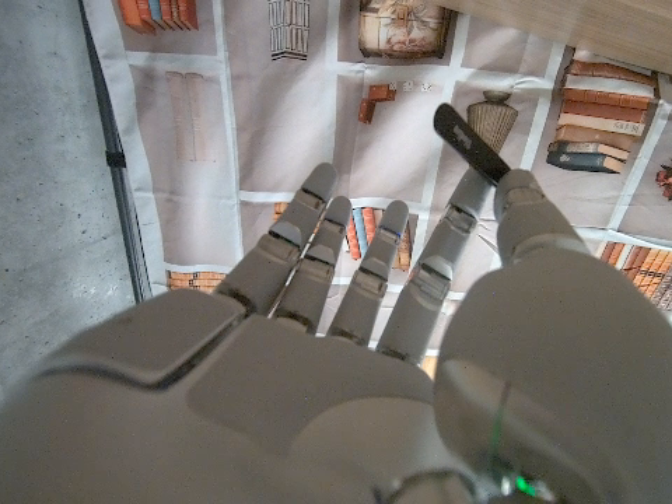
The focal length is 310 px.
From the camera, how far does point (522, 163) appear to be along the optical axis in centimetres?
47.8

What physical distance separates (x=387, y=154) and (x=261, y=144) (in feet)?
0.73

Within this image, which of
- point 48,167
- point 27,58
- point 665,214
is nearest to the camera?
point 665,214

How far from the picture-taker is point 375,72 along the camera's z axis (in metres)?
0.49

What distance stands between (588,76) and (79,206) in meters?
0.93

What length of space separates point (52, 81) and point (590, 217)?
0.93 m

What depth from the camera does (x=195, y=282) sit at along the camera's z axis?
2.402 ft

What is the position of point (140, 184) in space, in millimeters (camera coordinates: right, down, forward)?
(-368, -120, 666)

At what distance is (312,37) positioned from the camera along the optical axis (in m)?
0.49

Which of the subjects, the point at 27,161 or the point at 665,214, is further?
the point at 27,161

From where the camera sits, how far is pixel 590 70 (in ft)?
1.38

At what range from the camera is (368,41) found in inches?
18.78

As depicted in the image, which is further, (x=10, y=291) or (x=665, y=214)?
(x=10, y=291)

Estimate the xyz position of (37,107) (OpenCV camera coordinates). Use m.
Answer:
(-0.475, -0.215, 0.590)

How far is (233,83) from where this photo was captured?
0.55 m

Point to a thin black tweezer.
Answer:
(468, 142)

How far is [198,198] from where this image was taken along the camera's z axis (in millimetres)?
649

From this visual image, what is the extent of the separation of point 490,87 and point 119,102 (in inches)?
24.73
